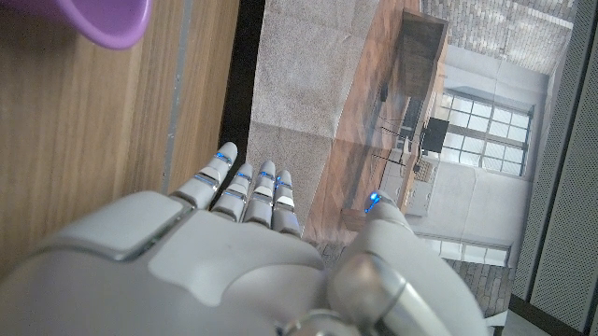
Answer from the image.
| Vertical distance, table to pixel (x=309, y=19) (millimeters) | 159 |
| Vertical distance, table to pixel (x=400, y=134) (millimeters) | 429 |
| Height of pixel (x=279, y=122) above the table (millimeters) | 131 |
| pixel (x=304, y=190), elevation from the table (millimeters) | 218 |
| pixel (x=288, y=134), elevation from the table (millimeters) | 157 |
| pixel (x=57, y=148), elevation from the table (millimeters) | 0 |
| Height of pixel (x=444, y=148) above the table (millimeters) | 558 |
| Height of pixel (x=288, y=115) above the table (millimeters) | 149 |
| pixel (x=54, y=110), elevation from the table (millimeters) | 0 |
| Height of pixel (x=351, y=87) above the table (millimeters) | 283 |
